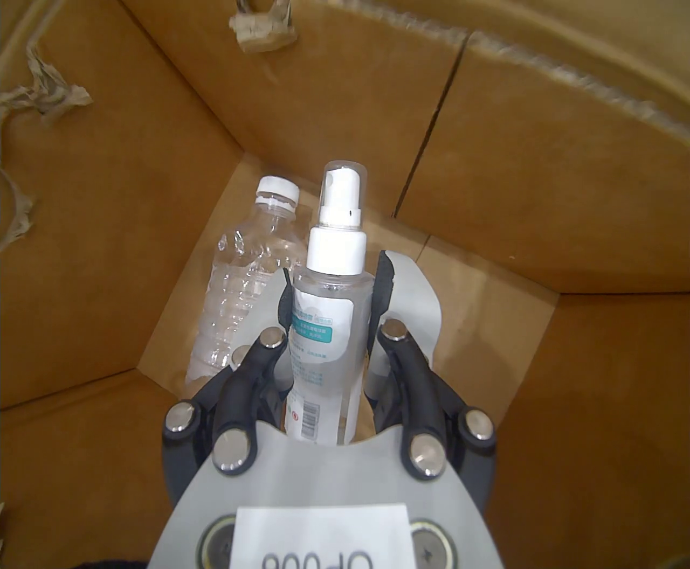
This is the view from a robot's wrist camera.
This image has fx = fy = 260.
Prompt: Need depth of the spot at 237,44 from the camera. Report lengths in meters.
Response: The depth is 0.098 meters.

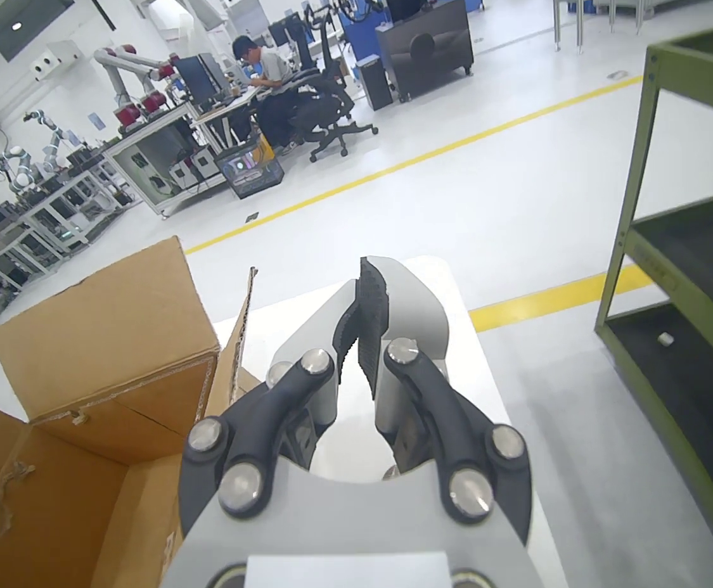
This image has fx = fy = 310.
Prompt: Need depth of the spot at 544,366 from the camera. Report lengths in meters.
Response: The depth is 0.901 meters.

